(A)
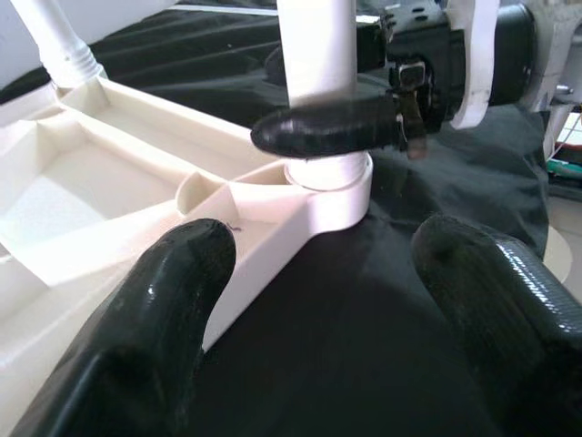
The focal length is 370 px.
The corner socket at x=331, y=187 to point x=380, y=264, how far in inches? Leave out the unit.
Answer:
2.4
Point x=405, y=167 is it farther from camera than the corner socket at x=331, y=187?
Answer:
yes
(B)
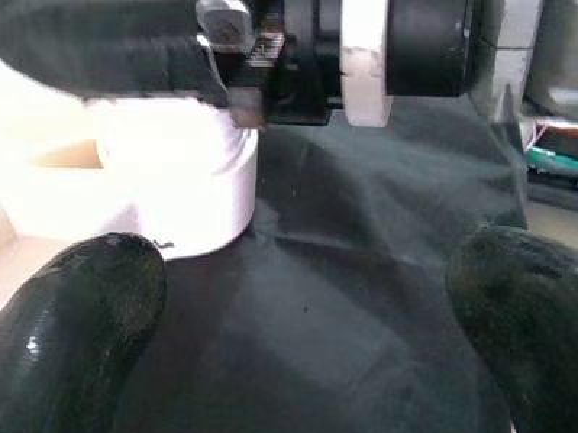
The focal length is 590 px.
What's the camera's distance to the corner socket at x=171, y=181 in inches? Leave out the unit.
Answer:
7.9
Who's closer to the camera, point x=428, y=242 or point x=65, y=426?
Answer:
point x=65, y=426
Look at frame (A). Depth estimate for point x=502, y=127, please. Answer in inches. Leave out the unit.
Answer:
12.6
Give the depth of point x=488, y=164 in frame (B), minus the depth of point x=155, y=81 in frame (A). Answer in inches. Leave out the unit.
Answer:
-6.8
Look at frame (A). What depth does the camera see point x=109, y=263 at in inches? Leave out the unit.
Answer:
9.5
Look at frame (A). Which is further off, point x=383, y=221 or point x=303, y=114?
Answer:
point x=383, y=221
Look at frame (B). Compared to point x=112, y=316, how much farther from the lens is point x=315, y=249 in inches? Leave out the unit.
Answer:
6.4
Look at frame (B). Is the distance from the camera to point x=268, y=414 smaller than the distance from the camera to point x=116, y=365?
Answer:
no
